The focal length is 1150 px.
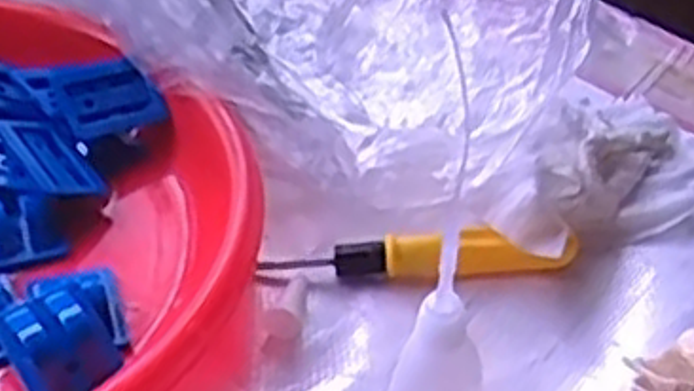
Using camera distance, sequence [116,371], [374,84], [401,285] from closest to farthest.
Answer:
[116,371] → [401,285] → [374,84]

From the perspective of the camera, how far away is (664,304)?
0.466m

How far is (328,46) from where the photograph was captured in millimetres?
545

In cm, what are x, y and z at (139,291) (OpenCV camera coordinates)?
(-8.4, 3.9, 47.6)

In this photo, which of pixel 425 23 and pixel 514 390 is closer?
pixel 514 390

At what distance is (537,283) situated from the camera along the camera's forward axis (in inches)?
18.66

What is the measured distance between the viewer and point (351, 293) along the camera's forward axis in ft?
1.569

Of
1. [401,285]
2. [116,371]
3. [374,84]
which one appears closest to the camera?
[116,371]

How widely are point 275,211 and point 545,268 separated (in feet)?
0.416

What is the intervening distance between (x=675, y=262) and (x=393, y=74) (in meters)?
0.154

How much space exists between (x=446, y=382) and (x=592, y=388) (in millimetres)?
74

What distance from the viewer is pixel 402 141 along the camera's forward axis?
0.456 meters

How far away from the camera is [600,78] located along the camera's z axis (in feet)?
1.977

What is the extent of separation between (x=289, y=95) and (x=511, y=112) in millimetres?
100

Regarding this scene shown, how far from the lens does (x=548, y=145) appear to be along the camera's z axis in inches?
19.61

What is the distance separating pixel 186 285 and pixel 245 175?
0.168 feet

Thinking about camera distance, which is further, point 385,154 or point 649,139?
point 649,139

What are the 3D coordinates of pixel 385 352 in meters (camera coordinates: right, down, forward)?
(0.015, 0.061, 0.448)

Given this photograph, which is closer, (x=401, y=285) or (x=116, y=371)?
(x=116, y=371)

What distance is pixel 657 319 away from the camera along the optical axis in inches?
18.09

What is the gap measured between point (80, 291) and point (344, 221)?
0.384 feet

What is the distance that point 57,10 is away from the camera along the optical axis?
1.845 feet

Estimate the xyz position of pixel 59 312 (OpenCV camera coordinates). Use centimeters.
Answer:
(-10.5, 4.3, 43.2)
